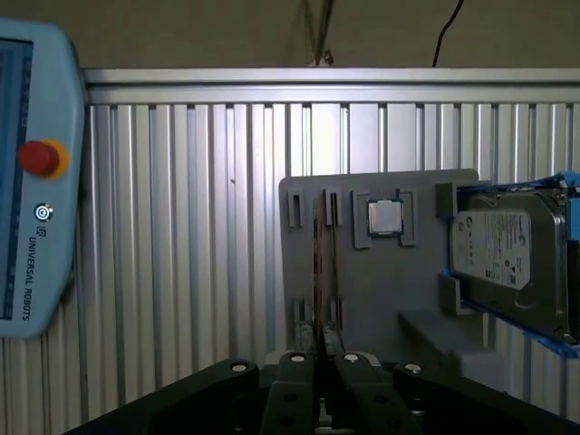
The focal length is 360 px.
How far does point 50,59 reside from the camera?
0.324 meters

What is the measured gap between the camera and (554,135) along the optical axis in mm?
368

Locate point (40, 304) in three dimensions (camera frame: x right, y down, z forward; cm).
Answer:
(-23.5, 7.8, 33.2)

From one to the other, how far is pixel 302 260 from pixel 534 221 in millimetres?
202

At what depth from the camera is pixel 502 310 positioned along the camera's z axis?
282 millimetres

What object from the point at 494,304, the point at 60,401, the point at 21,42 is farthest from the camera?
the point at 60,401

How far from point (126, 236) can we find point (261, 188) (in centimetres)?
14.7

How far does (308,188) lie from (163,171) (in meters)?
0.149

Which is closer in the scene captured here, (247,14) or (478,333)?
(478,333)

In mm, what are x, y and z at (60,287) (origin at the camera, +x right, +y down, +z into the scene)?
(-217, 63, 334)

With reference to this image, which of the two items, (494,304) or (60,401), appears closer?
(494,304)

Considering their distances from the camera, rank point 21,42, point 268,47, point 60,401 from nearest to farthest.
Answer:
point 21,42, point 60,401, point 268,47

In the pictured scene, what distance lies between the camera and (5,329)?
0.333 m

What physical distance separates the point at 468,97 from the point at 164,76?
31.2 centimetres

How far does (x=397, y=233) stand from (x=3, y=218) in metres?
0.376

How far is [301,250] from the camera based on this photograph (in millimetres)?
365

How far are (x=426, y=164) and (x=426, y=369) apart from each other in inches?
11.50

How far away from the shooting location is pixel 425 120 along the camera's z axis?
366 mm

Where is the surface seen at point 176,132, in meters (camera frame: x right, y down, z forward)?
(-0.117, -0.090, 0.364)

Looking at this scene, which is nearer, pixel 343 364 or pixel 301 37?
pixel 343 364

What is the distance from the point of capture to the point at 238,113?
36.5 centimetres

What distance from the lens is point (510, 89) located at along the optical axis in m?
0.366

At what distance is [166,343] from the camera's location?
0.372 meters
